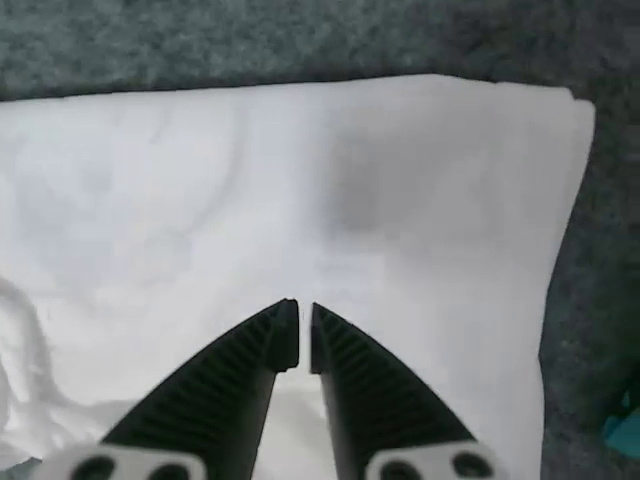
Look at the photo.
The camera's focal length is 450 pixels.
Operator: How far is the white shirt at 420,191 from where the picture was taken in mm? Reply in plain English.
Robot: The white shirt at 420,191 sits 149mm from the camera.
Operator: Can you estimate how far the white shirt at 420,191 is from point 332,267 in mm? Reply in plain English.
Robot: Straight-line distance, point 332,267 to the white shirt at 420,191: 39mm.
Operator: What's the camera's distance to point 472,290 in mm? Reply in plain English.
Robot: Point 472,290 is at a depth of 155mm.
